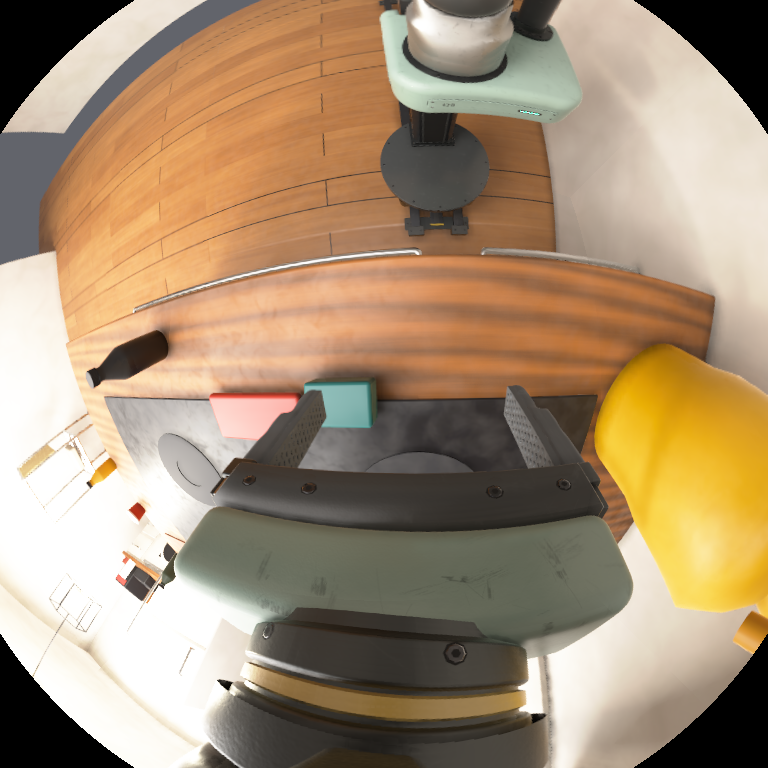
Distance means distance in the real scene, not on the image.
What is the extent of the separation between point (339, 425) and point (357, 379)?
0.242 ft

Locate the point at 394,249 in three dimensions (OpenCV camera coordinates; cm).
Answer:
(2.6, -33.0, 62.3)

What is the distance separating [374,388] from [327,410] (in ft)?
0.257

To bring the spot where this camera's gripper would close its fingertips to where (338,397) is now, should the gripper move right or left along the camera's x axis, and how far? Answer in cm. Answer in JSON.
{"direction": "left", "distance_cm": 8.4}

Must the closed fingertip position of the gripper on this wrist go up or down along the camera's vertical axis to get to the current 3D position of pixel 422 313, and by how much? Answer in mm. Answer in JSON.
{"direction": "up", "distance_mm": 113}

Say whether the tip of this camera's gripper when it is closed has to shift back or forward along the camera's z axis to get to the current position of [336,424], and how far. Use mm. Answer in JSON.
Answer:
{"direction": "forward", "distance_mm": 241}

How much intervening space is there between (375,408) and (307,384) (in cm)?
11.0

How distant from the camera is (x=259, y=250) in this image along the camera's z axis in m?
1.222

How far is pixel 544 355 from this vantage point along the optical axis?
38.5cm

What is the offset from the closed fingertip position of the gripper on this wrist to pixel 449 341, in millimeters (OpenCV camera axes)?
(79, -74, 236)

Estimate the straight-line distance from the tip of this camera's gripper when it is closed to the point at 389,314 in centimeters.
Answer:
25.7

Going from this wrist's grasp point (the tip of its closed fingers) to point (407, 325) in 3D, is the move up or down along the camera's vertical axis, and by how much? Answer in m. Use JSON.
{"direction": "up", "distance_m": 0.097}

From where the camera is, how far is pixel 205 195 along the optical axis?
3.598ft

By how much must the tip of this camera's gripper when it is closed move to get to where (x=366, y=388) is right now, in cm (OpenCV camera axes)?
(-4.2, -0.5, 22.6)

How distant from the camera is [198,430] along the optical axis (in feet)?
1.763

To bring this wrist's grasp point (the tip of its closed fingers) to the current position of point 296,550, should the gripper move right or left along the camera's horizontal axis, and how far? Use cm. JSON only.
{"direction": "left", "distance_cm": 3.7}

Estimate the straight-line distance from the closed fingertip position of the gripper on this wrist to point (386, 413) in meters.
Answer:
0.290

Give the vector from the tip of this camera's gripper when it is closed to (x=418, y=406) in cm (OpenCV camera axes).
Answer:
(3.7, 2.5, 27.5)

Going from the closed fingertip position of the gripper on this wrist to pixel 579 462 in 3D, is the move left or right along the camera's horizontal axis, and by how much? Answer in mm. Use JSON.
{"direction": "right", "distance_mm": 56}

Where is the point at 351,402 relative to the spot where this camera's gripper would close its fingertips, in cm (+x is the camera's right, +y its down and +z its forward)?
(-6.4, 1.6, 23.2)
